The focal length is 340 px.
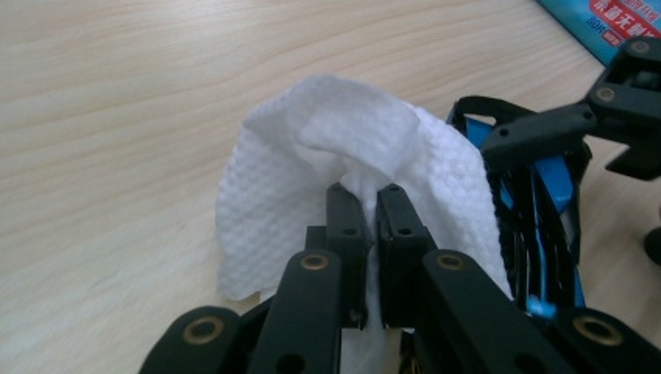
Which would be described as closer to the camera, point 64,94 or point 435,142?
point 435,142

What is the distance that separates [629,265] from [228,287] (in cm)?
20.3

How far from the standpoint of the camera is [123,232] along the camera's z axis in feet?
0.379

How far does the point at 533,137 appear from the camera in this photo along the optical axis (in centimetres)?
11.9

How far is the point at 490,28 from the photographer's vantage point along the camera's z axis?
22.9 cm

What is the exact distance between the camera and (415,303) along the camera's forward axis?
73mm

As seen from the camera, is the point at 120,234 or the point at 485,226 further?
the point at 120,234

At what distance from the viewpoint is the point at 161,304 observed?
0.110 m

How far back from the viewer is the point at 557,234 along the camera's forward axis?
4.98 inches

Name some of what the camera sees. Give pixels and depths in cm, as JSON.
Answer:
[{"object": "wipe", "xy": [343, 156], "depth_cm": 9.2}, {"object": "car", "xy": [546, 194], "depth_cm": 13.8}]

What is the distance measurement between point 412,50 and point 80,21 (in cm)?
16.4

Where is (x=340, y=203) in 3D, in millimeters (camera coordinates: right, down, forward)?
(2, 4, 86)

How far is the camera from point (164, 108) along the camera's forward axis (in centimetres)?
13.9

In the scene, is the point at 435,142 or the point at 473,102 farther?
the point at 473,102

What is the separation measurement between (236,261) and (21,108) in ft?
0.337

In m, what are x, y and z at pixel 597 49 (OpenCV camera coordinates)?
(0.198, -0.103, 0.249)

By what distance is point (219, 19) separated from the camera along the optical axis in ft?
0.544

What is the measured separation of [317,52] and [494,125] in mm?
94
